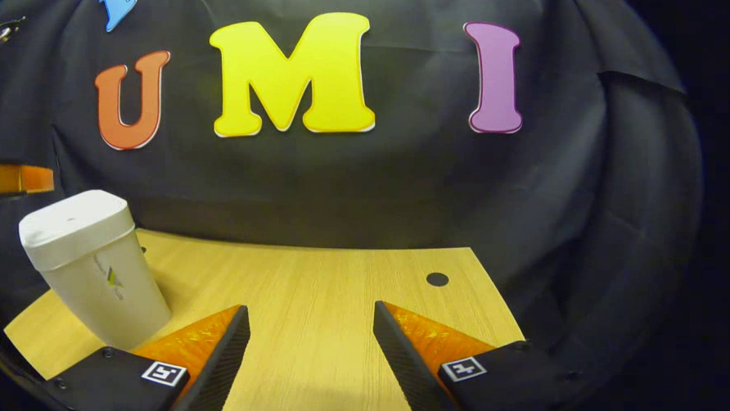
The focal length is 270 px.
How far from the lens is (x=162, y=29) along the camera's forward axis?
0.383 metres

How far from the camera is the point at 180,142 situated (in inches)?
20.28

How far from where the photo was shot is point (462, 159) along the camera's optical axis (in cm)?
60.4

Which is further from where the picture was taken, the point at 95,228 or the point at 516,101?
the point at 516,101

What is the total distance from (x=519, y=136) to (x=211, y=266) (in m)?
0.882

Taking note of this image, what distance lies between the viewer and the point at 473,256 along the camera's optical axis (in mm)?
687

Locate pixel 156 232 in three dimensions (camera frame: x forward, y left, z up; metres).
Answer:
(0.649, 0.662, -0.114)

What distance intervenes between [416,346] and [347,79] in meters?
0.555

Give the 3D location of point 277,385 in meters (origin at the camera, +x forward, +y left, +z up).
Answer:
(0.302, 0.114, -0.323)

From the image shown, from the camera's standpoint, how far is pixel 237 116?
514 millimetres

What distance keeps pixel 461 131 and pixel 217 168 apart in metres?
0.601

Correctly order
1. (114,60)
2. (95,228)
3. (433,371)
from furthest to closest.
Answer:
(114,60) > (95,228) > (433,371)

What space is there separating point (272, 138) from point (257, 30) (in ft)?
1.015

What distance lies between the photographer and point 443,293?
0.551 metres

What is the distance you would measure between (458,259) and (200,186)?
72.2 cm

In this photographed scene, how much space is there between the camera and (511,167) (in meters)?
0.622

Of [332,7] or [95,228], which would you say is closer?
[95,228]

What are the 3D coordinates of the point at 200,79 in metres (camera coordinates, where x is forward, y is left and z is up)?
(0.464, 0.373, 0.341)

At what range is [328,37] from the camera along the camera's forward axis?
46.7 centimetres

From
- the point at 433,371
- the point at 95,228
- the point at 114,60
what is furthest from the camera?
the point at 114,60

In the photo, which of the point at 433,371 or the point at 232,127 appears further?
the point at 232,127

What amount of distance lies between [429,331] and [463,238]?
2.105ft

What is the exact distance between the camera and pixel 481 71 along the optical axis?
520mm
